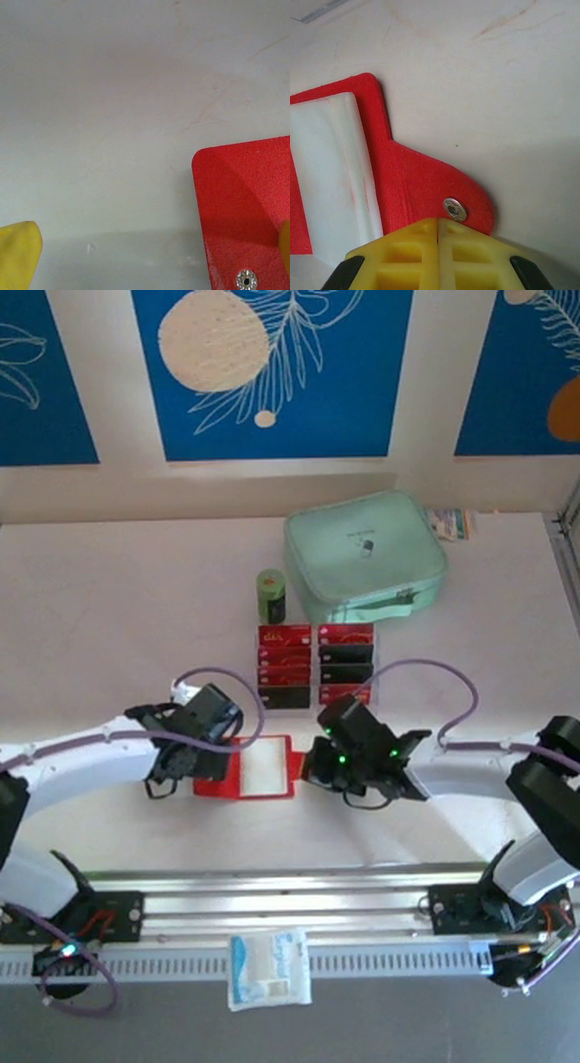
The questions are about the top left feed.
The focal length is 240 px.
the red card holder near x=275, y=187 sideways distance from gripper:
Right: 0.048 metres.
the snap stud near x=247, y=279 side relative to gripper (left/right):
Right.
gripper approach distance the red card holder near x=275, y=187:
0.010 metres.
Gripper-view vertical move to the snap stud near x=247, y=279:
Down.
